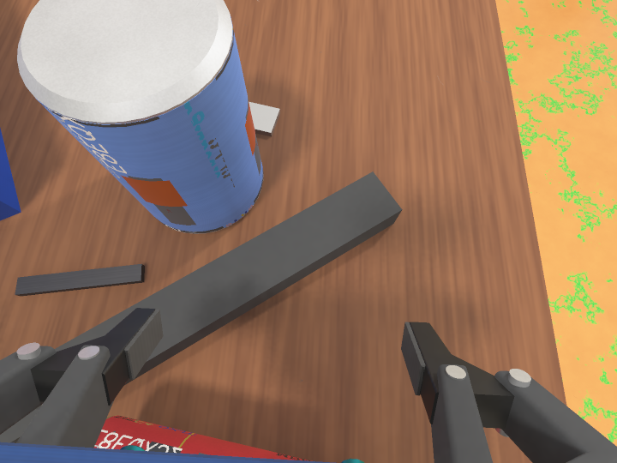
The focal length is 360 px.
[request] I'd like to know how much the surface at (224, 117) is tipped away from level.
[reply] approx. 90°
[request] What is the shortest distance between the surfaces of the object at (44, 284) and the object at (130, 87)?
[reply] approx. 25mm
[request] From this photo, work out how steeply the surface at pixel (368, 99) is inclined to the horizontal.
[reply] approx. 0°
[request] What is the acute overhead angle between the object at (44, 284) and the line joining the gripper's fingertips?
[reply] approx. 10°
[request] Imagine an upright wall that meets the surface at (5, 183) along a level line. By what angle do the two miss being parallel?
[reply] approx. 0°
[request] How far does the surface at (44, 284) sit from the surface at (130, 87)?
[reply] approx. 143mm
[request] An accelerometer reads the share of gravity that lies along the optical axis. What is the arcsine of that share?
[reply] approx. 69°
